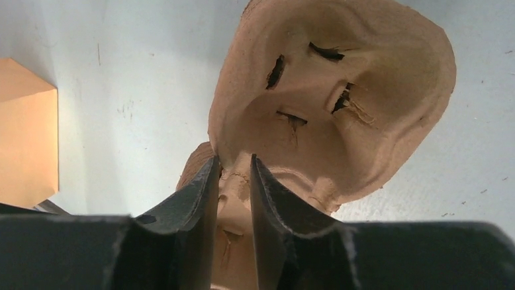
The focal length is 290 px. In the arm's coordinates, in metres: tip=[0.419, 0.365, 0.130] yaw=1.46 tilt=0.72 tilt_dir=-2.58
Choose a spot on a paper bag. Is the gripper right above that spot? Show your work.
Paper bag: at (5, 100)
Spot straight below the gripper: (234, 162)
Gap right in the image ≈ -0.349 m
Gap up in the image ≈ -0.019 m (as if seen from straight overhead; perspective puts the point's pixel above the landing spot)
Image right, in the arm's axes = (cos(yaw), sin(yaw)) = (cos(1.46), sin(1.46)) = (0.111, 0.994)
Image up, in the arm's axes = (-sin(yaw), cos(yaw)) = (-0.994, 0.111)
Move = gap right × image right + gap up × image up = -0.349 × (0.111, 0.994) + (-0.019) × (-0.994, 0.111) = (-0.020, -0.349) m
Goal = tip + move = (0.419, 0.365) + (-0.020, -0.349) = (0.399, 0.016) m
Length of the move = √((-0.020)² + (-0.349)²) = 0.350 m
Lined up (within 0.02 m)? 0.350 ≥ 0.02, so no
